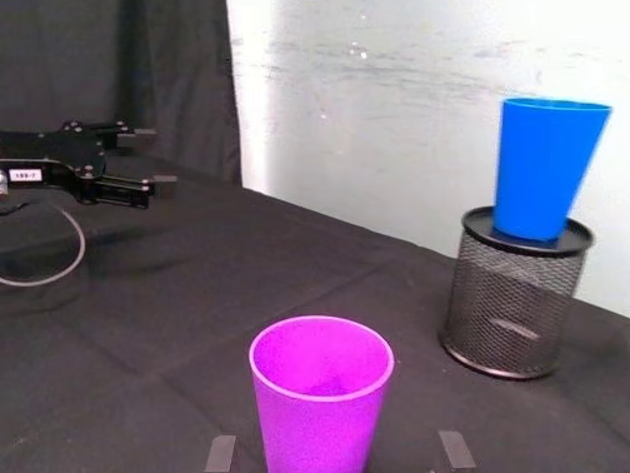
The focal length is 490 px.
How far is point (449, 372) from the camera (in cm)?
34.7
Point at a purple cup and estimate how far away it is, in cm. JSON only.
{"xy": [323, 368], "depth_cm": 25.2}
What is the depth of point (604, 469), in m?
0.269
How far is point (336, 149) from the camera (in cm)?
97.3
